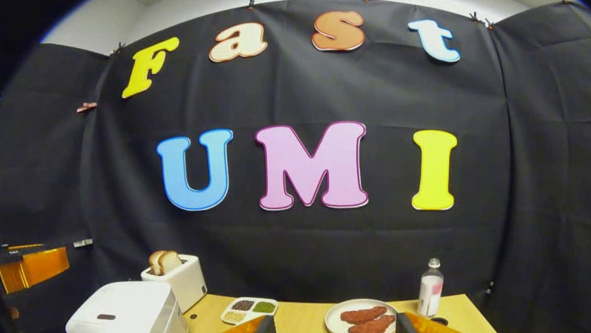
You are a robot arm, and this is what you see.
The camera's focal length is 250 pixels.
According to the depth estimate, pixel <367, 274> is 29.0 inches from the camera.
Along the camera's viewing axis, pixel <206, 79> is 34.2 inches out.
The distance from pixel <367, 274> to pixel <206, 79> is 40.3 inches.
